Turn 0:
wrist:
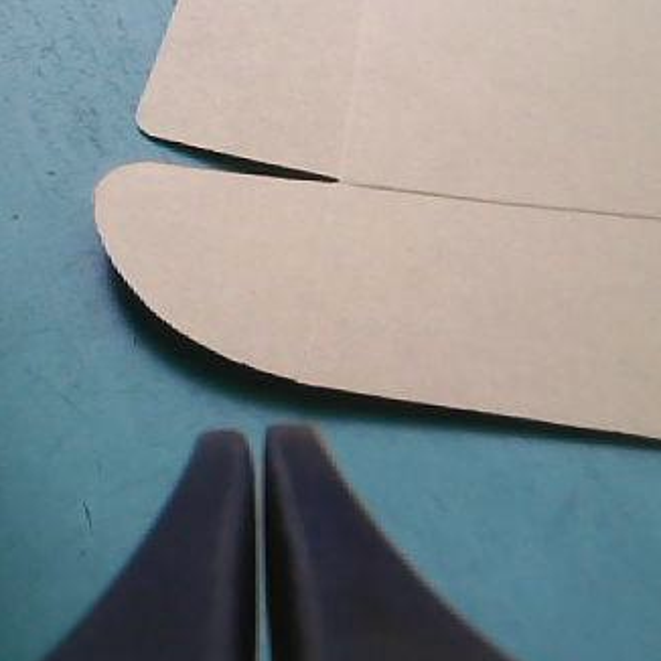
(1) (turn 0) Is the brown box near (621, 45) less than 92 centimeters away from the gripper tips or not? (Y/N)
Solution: Y
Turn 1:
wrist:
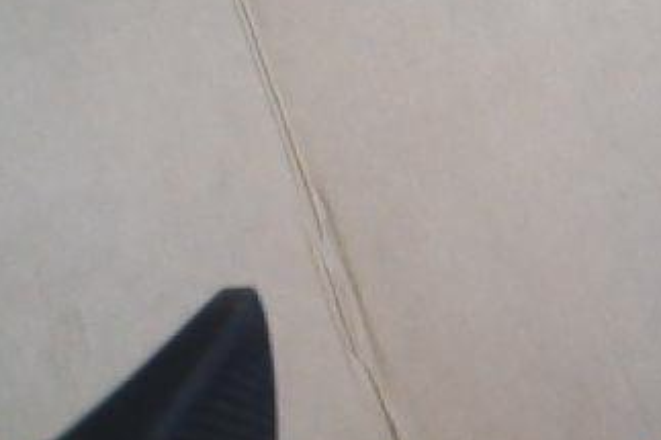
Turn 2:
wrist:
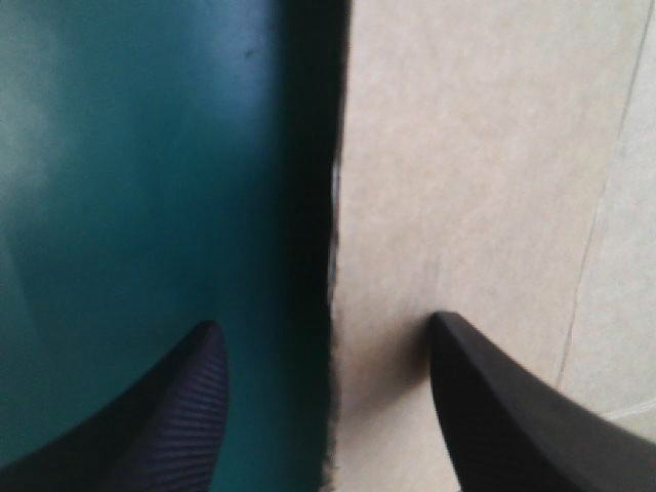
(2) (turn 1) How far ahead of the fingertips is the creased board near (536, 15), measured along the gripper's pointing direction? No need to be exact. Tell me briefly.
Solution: Something like 22 centimeters.
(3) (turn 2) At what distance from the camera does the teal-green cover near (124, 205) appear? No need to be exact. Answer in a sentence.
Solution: It's roughly 12 centimeters from the lens.
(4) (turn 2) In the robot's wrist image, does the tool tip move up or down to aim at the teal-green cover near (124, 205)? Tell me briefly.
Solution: Needs to go up.
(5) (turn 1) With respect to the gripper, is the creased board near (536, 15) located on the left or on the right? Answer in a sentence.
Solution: For the creased board near (536, 15), it's right.
